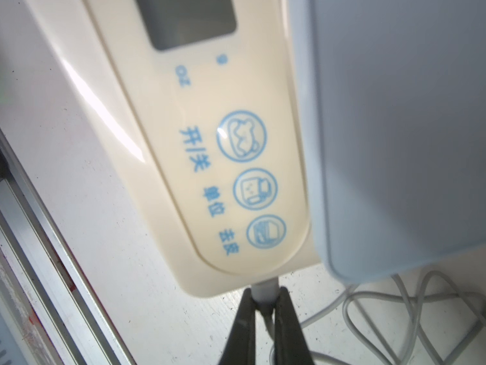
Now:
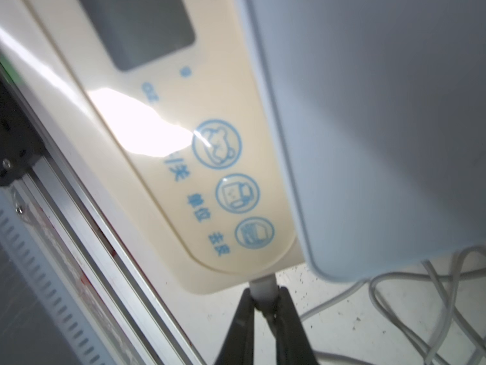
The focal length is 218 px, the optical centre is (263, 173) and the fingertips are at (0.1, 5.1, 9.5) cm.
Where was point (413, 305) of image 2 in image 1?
[383, 324]
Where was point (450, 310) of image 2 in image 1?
[415, 328]
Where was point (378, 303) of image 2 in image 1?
[351, 322]
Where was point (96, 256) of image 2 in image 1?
[52, 291]
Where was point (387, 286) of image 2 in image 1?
[360, 304]
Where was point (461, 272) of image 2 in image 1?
[424, 295]
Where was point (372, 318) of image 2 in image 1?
[346, 336]
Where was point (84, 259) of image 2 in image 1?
[36, 294]
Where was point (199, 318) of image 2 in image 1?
[163, 361]
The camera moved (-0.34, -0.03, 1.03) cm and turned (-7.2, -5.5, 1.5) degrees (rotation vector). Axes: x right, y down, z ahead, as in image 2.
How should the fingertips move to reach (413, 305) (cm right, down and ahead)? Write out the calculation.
In image 1: (383, 324)
Lens distortion: small, but non-square pixels can throw off triangulation
Depth ≈ 19.8 cm
Right of the camera ≈ 13.7 cm
Down from the camera ≈ 11.2 cm
Offset = (right, down, depth) - fingertips = (13.7, 11.2, 19.8) - (0.1, 5.1, 9.5) = (13.6, 6.1, 10.3) cm
If I closed now, would that point be between the fingertips? no
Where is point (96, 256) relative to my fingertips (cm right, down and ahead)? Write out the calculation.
In image 1: (52, 291)
Lens distortion: small
Without the rotation = (52, 291) rotated by (7.2, 5.5, -1.5) degrees = (101, 255)
Disparity in x = 101 - 96 = 5 px, too small to triangulate
Depth ≈ 25.0 cm
Right of the camera ≈ -19.2 cm
Down from the camera ≈ 9.0 cm
Offset = (right, down, depth) - fingertips = (-19.2, 9.0, 25.0) - (0.1, 5.1, 9.5) = (-19.3, 3.9, 15.5) cm
If I closed now, would that point be between the fingertips? no
